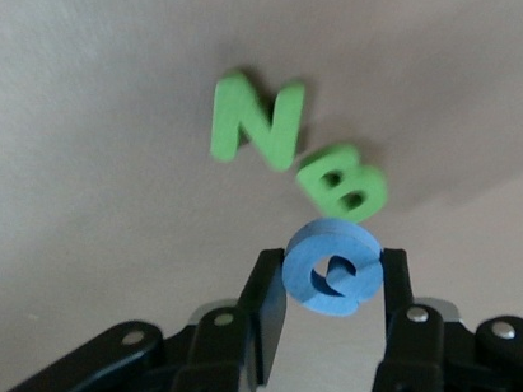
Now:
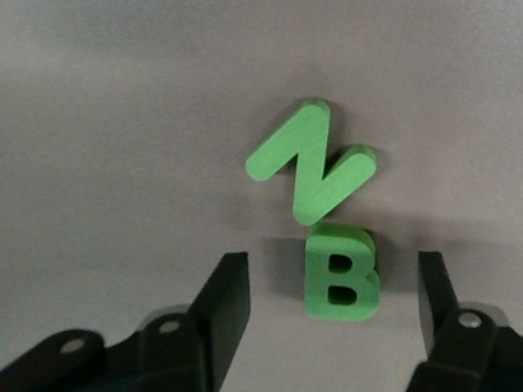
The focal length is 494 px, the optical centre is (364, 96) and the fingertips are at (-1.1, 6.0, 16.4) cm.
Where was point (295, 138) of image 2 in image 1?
[229, 111]
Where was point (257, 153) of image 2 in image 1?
[214, 140]
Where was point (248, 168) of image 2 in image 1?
[216, 155]
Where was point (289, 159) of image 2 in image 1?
[237, 130]
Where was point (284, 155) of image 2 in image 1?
[232, 129]
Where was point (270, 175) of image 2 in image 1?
[234, 151]
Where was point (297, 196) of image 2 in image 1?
[263, 152]
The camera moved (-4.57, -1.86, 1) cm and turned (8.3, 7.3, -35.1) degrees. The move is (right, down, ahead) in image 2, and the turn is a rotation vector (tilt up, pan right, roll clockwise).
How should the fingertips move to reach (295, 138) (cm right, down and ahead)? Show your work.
Match in image 1: (229, 111)
Lens distortion: small
Corrected for the turn = (229, 111) rotated by (-8.3, -7.3, 35.1) degrees = (157, 77)
Parallax in x = 157 - 295 = -138 px
Pixels from centre = 157 - 364 = -207 px
Depth = (focal length · move right - pixels from centre · move ahead) / parallax = (494 · (-4.57) - (-207) · 1) / (-138) = (-2257.58 - (-207)) / (-138) = -2050.58 / (-138) = 14.9 cm
Right of the camera = (x - centre x) · depth / focal length = (295 - 364) · 14.9 / 494 = -2.1 cm
Down from the camera = (y - centre y) · depth / focal length = (138 - 96) · 14.9 / 494 = 1.3 cm
From the fingertips = (right, down, depth) - fingertips = (-2.1, 1.3, 14.9) - (-1.1, 6.0, 16.4) = (-1.0, -4.7, -1.5) cm
Between the fingers? no
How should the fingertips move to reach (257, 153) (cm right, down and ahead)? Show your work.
Match in image 1: (214, 140)
Lens distortion: small
Corrected for the turn = (214, 140) rotated by (-8.3, -7.3, 35.1) degrees = (124, 92)
Parallax in x = 124 - 257 = -133 px
Pixels from centre = 124 - 364 = -240 px
Depth = (focal length · move right - pixels from centre · move ahead) / parallax = (494 · (-4.57) - (-240) · 1) / (-133) = (-2257.58 - (-240)) / (-133) = -2017.58 / (-133) = 15.2 cm
Right of the camera = (x - centre x) · depth / focal length = (257 - 364) · 15.2 / 494 = -3.3 cm
Down from the camera = (y - centre y) · depth / focal length = (153 - 96) · 15.2 / 494 = 1.8 cm
From the fingertips = (right, down, depth) - fingertips = (-3.3, 1.8, 15.2) - (-1.1, 6.0, 16.4) = (-2.2, -4.2, -1.2) cm
Between the fingers? no
